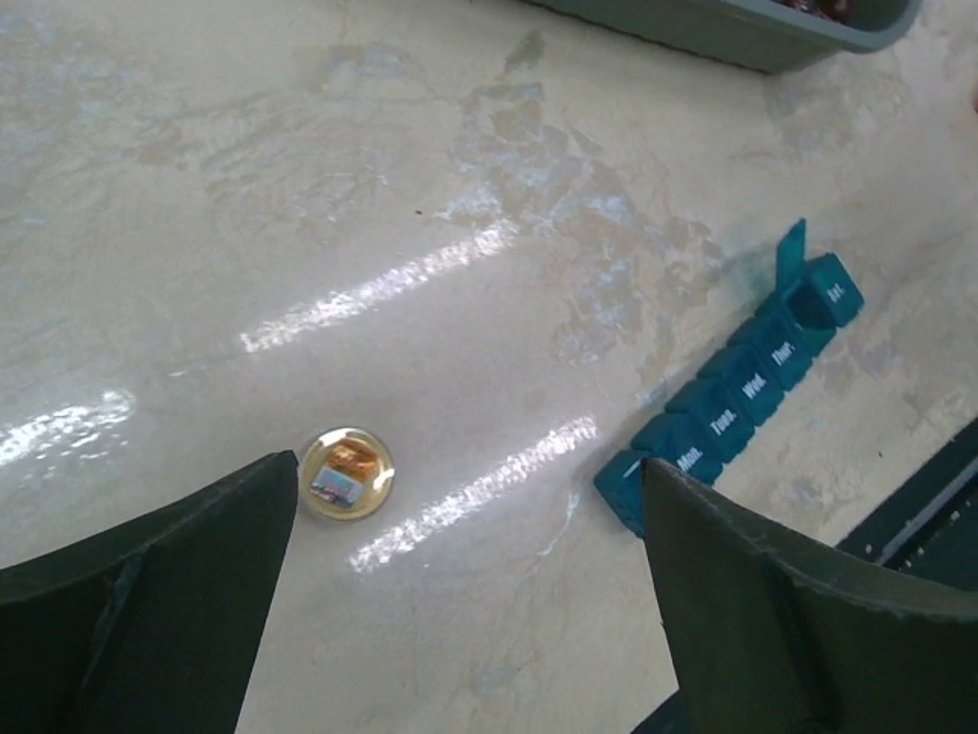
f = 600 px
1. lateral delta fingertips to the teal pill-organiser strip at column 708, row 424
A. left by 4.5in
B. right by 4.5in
B
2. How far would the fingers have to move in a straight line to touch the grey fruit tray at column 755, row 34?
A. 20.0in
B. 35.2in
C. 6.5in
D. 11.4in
D
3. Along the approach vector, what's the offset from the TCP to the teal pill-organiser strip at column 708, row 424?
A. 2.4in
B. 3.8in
B
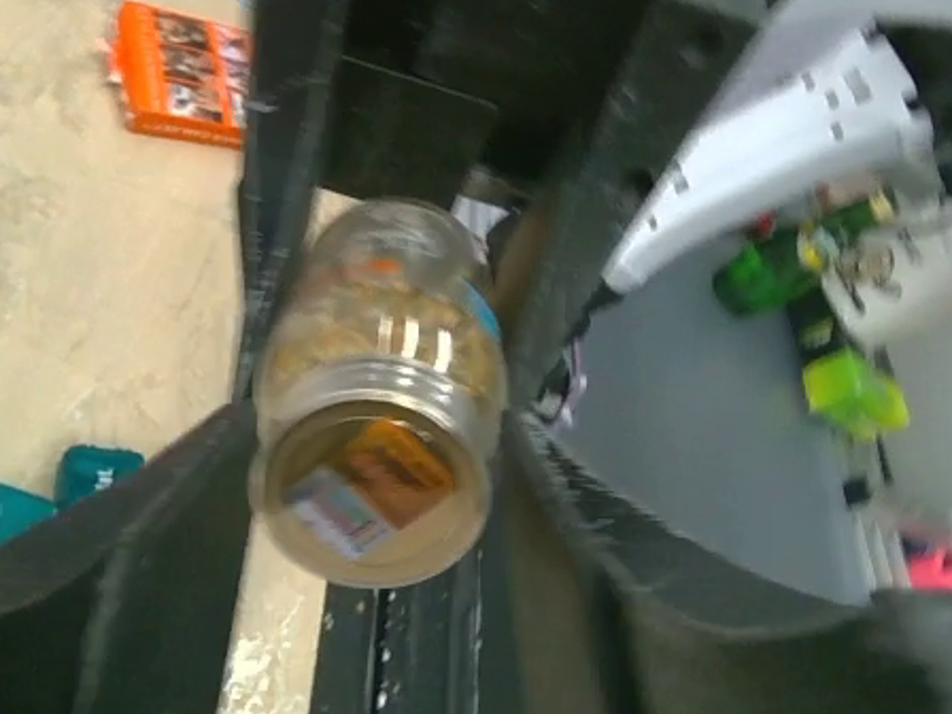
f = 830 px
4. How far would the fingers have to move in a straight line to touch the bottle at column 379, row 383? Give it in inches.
0.5in
